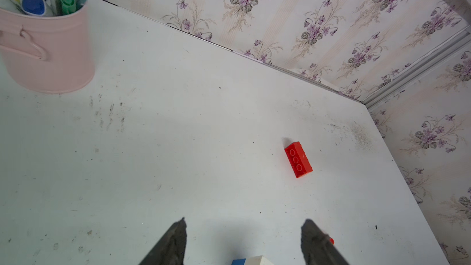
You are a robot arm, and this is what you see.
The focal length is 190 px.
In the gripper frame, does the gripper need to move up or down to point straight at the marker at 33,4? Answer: Up
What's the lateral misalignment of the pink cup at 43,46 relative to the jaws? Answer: Left 22.3 cm
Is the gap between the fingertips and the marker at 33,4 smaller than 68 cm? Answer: Yes
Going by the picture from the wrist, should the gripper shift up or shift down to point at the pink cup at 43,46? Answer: Up
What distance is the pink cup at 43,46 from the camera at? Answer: Approximately 21.4 cm
